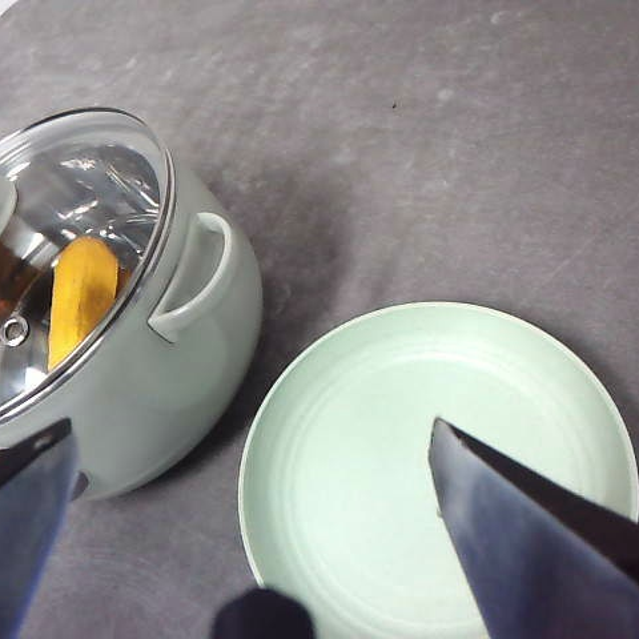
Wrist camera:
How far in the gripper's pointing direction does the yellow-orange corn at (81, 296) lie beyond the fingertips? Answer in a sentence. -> Moving straight along its axis, the tool tip reaches the level of the yellow-orange corn at (81, 296) after 26.8 cm.
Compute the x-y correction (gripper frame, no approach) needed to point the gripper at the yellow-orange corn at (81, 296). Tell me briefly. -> You'd move 11.6 cm to the left and 6.1 cm down.
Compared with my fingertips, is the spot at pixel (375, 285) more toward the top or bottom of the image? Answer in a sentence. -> The spot at pixel (375, 285) is nearer the top of the image than the fingertips.
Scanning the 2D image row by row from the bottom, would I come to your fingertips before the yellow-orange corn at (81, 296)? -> Yes.
